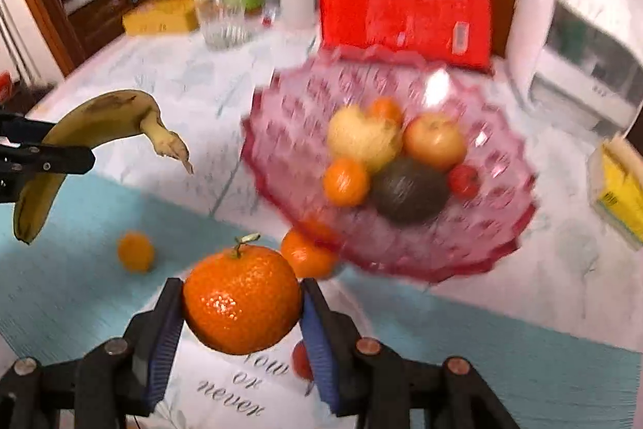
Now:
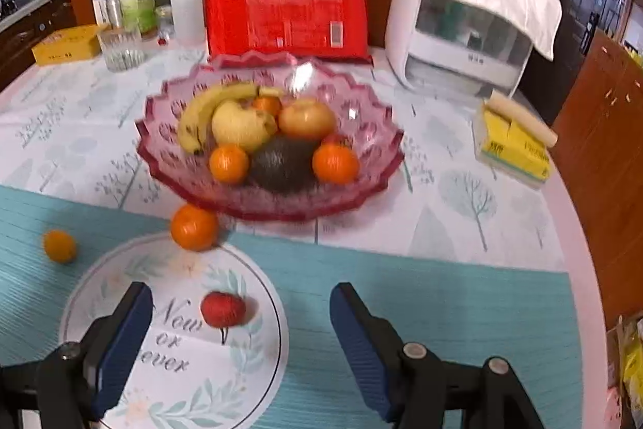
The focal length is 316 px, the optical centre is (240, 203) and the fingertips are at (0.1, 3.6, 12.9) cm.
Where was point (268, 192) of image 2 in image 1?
[386, 222]
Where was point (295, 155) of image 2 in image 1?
[423, 182]
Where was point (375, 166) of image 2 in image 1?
[506, 211]
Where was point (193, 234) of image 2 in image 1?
[300, 262]
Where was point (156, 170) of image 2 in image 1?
[262, 182]
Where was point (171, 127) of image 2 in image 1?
[281, 129]
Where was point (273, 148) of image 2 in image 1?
[399, 170]
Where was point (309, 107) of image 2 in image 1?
[441, 127]
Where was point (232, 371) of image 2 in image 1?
[309, 426]
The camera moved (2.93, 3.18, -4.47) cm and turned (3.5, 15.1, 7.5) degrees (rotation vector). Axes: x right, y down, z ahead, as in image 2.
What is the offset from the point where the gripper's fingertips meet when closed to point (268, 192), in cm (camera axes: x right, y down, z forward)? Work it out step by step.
Match in image 1: (386, 222)
Lens distortion: small
Corrected for the turn = (386, 222) rotated by (-3.5, -15.1, -7.5) degrees = (297, 227)
Disparity in y = 227 − 192 = 35 px
Pixels from centre = 227 − 203 = 24 px
Depth = (focal length × move down − pixels from centre × move ahead) ÷ disparity = (316 × 3.18 − 24 × (-4.47)) ÷ 35 = (1004.88 − (-107.28)) ÷ 35 = 1112.16 ÷ 35 = 31.8 cm
Right of the camera = (x − centre x) × depth ÷ focal length = (268 − 240) × 31.8 ÷ 316 = 2.8 cm
Down from the camera = (y − centre y) × depth ÷ focal length = (192 − 203) × 31.8 ÷ 316 = -1.1 cm
From the fingertips = (right, down, depth) − fingertips = (2.8, -1.1, 31.8) − (0.1, 3.6, 12.9) = (2.7, -4.7, 18.9) cm
Is that point where the fingertips would close? no
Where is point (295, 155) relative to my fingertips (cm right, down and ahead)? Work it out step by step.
Match in image 1: (423, 182)
Lens distortion: noticeable, but triangulation still works here
Corrected for the turn = (423, 182) rotated by (-3.5, -15.1, -7.5) degrees = (322, 186)
Disparity in y = 186 − 155 = 31 px
Pixels from centre = 186 − 203 = -17 px
Depth = (focal length × move down − pixels from centre × move ahead) ÷ disparity = (316 × 3.18 − (-17) × (-4.47)) ÷ 31 = (1004.88 − 75.99) ÷ 31 = 928.89 ÷ 31 = 30.0 cm
Right of the camera = (x − centre x) × depth ÷ focal length = (295 − 240) × 30.0 ÷ 316 = 5.2 cm
Down from the camera = (y − centre y) × depth ÷ focal length = (155 − 203) × 30.0 ÷ 316 = -4.6 cm
From the fingertips = (right, down, depth) − fingertips = (5.2, -4.6, 30.0) − (0.1, 3.6, 12.9) = (5.1, -8.2, 17.1) cm
Is that point where the fingertips would close? no
